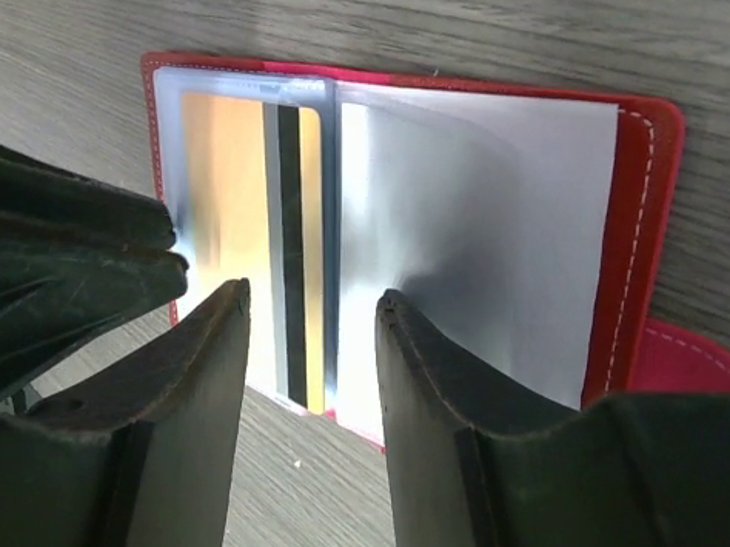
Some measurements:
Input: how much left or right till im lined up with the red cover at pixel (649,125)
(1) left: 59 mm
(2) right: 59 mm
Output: (2) right: 59 mm
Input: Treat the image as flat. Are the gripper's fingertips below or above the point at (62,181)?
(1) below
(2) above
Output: (1) below
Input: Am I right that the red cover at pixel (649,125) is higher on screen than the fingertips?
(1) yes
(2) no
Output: (1) yes
